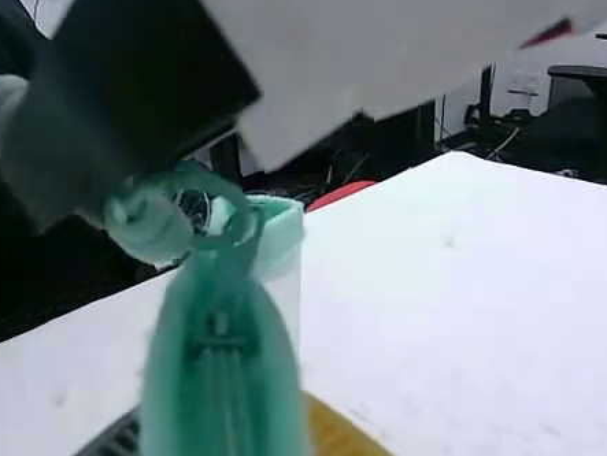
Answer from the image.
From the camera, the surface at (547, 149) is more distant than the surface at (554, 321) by 55.4 inches.
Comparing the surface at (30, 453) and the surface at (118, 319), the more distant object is the surface at (118, 319).
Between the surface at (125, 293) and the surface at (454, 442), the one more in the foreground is the surface at (454, 442).
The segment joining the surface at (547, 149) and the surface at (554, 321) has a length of 60.3 inches.
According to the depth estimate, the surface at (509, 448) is 13.9 inches from the camera.
